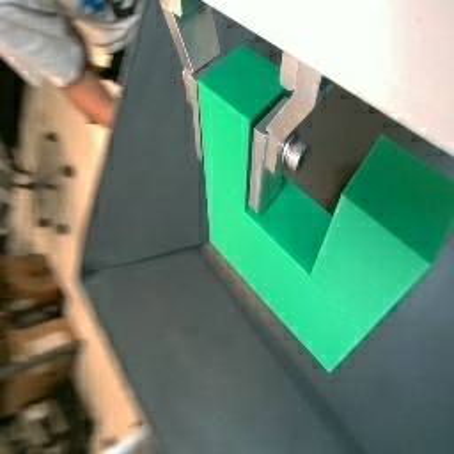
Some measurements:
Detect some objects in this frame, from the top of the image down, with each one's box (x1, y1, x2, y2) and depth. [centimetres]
1. cardboard box: [0, 254, 62, 310], 230.8 cm
2. cardboard box: [0, 317, 78, 417], 183.2 cm

